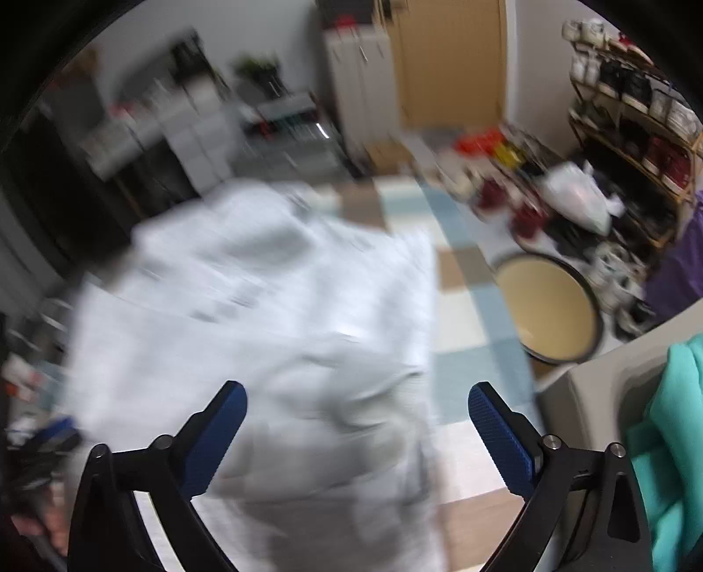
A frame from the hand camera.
<question>Can you estimate how far the surface at [385, 384] is from the surface at [576, 280]? (Unit: mm) Answer in a sentence.</question>
<answer>The surface at [385, 384] lies at a distance from the surface at [576, 280] of about 481 mm.</answer>
<question>Report the depth value at the surface at [576, 280]. (Unit: mm) Answer in a sentence.</question>
<answer>In camera coordinates, the surface at [576, 280] has a depth of 405 mm.</answer>
<question>Distance of the surface at [221, 262] relative to the surface at [404, 403]? (Unit: mm) Reply in plain English.</question>
<answer>Straight-line distance, the surface at [404, 403] to the surface at [221, 262]: 236 mm.</answer>
<question>Which is farther out, the surface at [328, 262] or the surface at [385, 384]? Answer in a sentence.</question>
<answer>Checking the surface at [328, 262] against the surface at [385, 384], the farther from the camera turns out to be the surface at [328, 262].</answer>
<question>Along the viewing direction, how far away is the surface at [358, 148]? (Unit: mm) Answer in a sentence.</question>
<answer>Measured from the camera, the surface at [358, 148] is 1103 mm away.</answer>
<question>Measure how far the surface at [172, 159] and the surface at [358, 148] are from each other. (Unit: mm) Answer in a sentence.</question>
<answer>The straight-line distance between the surface at [172, 159] and the surface at [358, 148] is 1039 mm.</answer>
<question>Which is further into the scene, the surface at [404, 403] or the surface at [221, 262]? Answer in a sentence.</question>
<answer>Between the surface at [221, 262] and the surface at [404, 403], the one that lies farther from the camera is the surface at [221, 262].</answer>
<question>I'd like the distance from the camera to the surface at [172, 159]. (Unit: mm) Answer in a sentence.</question>
<answer>The estimated depth of the surface at [172, 159] from the camera is 1070 mm.</answer>
